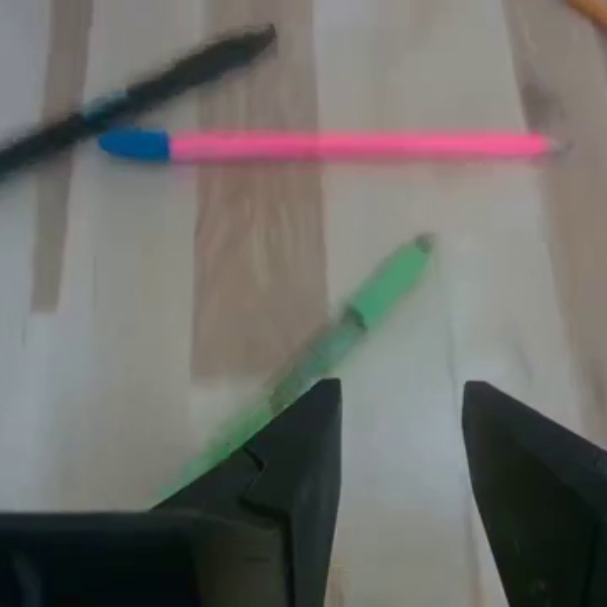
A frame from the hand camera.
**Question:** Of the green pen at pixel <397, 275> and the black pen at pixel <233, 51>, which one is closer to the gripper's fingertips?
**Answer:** green pen

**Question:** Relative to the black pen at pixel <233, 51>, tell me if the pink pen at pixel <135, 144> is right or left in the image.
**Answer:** left

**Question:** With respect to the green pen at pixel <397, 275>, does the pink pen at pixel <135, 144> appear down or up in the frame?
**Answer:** up

